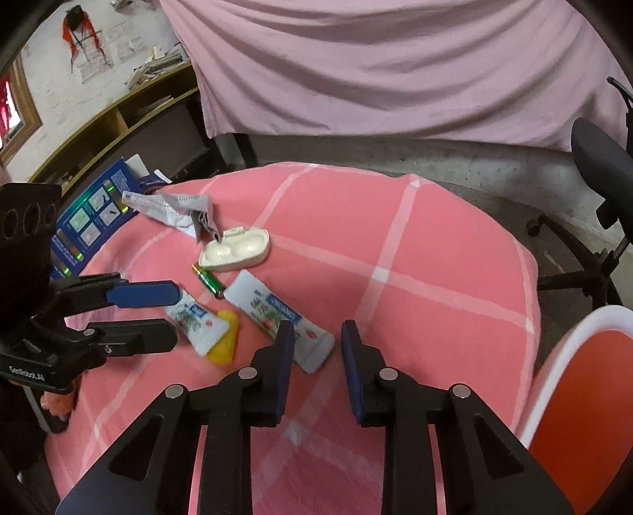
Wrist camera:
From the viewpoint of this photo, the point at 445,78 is 19.9 inches away.
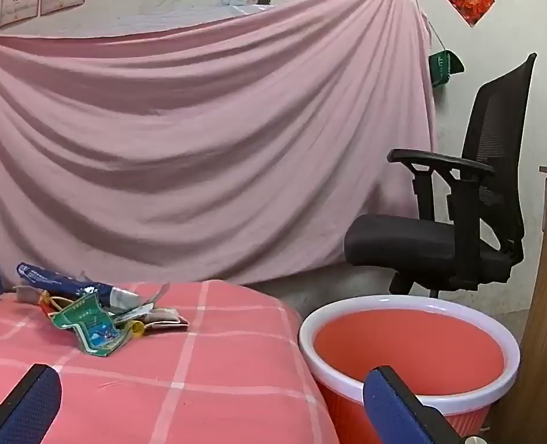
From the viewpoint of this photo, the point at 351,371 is 19.3 inches away.
